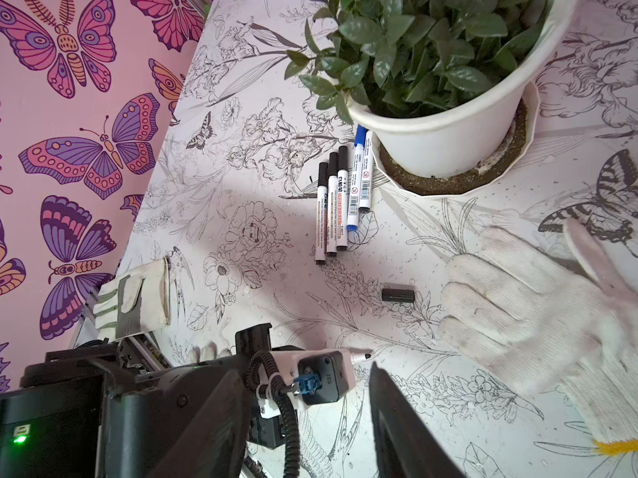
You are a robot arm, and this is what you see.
> Depth to pixel 575,411, please. Give it in centimetres.
~24.1 centimeters
> How far do you reckon pixel 33,46 is from pixel 394,85, in centimetres?
~66.4 centimeters
> How far back is pixel 33,46 relative to pixel 567,173, as seen by the camera, in centimetres?
~17.9 centimeters
> What is the direct line distance between pixel 133,135 and pixel 117,189, in centimetres?
~13.0 centimeters
> At what distance from the camera does pixel 611,267 appear, in centimetres?
~24.6 centimeters
> Pixel 117,189 — depth, in centimetres?
~62.6 centimeters
> Calculate the distance from pixel 611,267 to pixel 575,411. Give it in centimetres.
~11.7 centimeters
